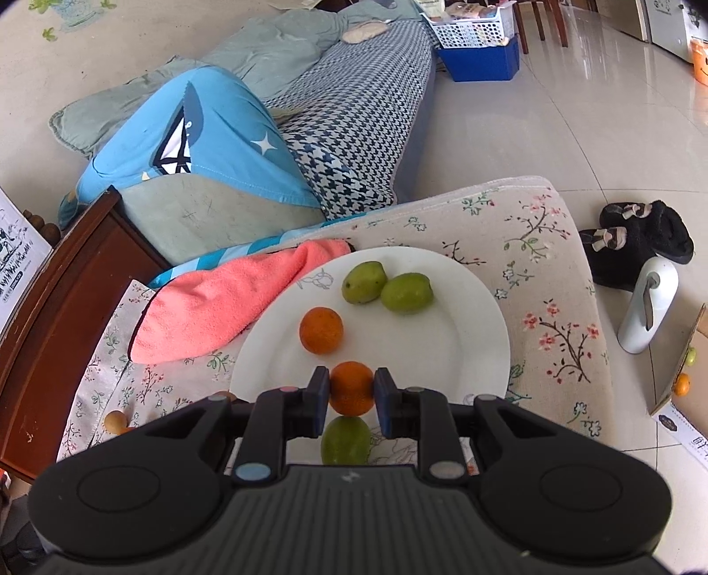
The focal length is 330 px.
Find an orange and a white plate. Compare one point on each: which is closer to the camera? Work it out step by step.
Orange: pixel (350, 380), depth ≈ 13.3 cm
White plate: pixel (451, 348), depth ≈ 20.0 cm
Depths: 13.3 < 20.0
Closer: orange
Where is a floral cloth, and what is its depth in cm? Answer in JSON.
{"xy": [512, 230], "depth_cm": 24.1}
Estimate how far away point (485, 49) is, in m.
1.076
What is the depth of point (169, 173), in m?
0.354
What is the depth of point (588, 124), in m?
0.762
